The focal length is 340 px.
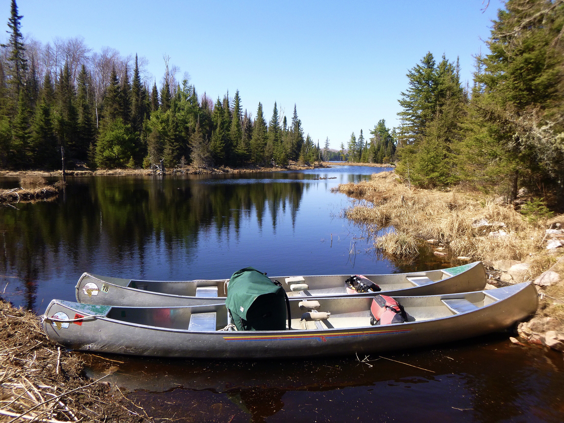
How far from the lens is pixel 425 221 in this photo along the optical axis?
1844 cm

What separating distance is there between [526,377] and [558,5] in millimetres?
9580

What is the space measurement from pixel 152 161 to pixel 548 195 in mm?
57410

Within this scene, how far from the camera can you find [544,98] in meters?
14.3

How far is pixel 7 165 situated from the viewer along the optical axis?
4747 cm

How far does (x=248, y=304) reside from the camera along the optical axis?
6598 millimetres

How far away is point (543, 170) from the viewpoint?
557 inches

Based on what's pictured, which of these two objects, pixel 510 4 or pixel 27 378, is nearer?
pixel 27 378

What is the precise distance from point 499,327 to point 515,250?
527 centimetres

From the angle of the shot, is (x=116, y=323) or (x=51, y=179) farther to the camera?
(x=51, y=179)

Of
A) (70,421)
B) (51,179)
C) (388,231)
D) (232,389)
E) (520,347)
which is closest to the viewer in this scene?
(70,421)

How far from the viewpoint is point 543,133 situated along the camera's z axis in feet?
41.2

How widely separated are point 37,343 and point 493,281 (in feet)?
39.9

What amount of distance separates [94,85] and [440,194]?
245 ft

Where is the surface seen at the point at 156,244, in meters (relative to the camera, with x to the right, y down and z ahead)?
(-6.16, 1.59, 16.59)

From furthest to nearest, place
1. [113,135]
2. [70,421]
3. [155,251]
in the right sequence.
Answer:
[113,135] → [155,251] → [70,421]

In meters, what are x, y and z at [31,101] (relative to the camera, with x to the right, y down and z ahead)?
(-43.04, -18.86, 58.34)

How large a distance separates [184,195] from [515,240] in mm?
28266

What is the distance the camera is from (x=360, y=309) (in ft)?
28.2

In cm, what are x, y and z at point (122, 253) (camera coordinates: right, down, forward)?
(-698, 183, 1487)

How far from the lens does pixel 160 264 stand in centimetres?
1361

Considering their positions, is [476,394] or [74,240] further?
[74,240]

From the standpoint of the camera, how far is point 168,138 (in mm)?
60906
